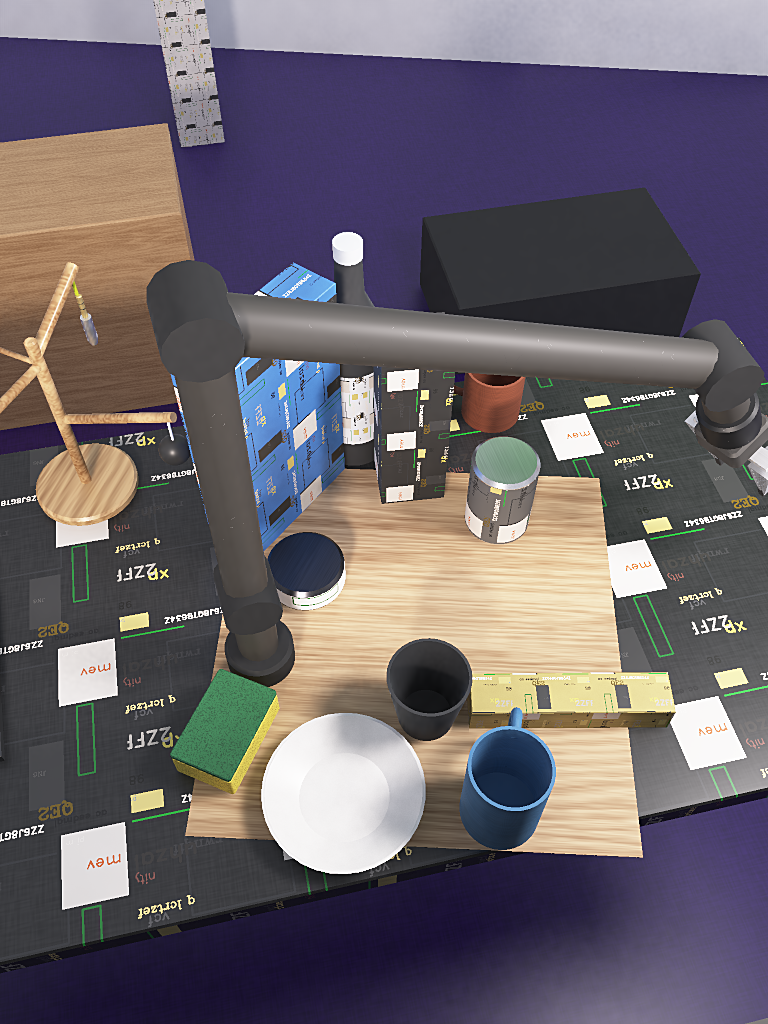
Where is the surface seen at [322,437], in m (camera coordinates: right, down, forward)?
(-0.069, -0.083, 1.048)

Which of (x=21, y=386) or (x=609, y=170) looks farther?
(x=609, y=170)

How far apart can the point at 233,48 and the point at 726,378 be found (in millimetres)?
3212

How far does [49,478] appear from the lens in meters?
1.11

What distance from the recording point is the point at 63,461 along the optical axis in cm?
112.8

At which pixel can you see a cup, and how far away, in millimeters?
(428, 686), 958 millimeters

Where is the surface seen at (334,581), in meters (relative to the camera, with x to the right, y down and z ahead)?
(-0.053, 0.074, 1.005)

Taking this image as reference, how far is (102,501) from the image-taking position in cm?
109.3

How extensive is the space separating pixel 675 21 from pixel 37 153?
7.480 ft

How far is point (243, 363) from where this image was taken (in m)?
0.85

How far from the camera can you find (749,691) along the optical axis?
96.7 centimetres

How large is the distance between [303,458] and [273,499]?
0.185 ft

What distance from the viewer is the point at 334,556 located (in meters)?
1.02

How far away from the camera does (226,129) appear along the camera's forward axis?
312.8cm

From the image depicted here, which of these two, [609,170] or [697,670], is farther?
[609,170]

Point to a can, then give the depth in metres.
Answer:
(501, 489), 0.989 metres

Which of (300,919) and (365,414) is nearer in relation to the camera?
(365,414)

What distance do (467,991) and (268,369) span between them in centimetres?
120.5

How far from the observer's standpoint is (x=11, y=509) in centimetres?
110.3
